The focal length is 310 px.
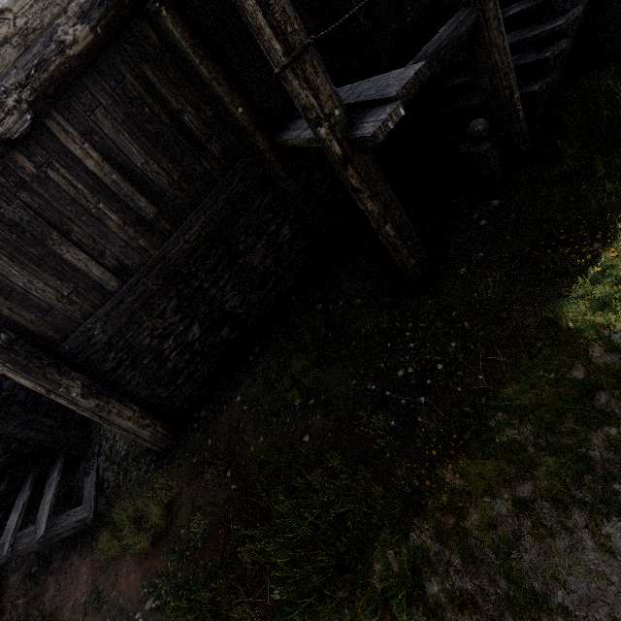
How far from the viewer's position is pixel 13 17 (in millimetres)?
3592

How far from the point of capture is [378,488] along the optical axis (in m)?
3.39

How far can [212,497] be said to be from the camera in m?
4.82

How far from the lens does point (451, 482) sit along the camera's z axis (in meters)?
2.93

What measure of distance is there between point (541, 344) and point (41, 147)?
6429mm

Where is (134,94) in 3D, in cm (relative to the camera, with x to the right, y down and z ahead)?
(-243, -297, 428)

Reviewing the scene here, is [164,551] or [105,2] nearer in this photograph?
[105,2]

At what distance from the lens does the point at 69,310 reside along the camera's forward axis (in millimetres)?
4781

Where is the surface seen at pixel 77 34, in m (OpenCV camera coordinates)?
(-2.83, -3.34, 3.76)

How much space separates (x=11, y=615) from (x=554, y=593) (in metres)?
9.44

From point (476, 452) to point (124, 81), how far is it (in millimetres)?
6130

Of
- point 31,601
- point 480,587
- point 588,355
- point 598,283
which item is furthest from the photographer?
point 31,601

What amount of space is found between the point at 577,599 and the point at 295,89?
4.72 m

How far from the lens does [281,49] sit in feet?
9.65

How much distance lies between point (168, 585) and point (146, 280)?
14.4 ft

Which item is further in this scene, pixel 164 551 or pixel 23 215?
pixel 164 551

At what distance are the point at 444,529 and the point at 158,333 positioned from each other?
16.2ft

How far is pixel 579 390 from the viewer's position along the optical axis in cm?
269

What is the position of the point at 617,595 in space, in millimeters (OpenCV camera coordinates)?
(1963, 1820, 1984)

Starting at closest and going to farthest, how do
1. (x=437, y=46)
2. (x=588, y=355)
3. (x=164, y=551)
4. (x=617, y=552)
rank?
(x=617, y=552), (x=588, y=355), (x=437, y=46), (x=164, y=551)

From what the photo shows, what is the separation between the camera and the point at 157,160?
4637 mm

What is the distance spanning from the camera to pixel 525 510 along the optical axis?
2461 mm
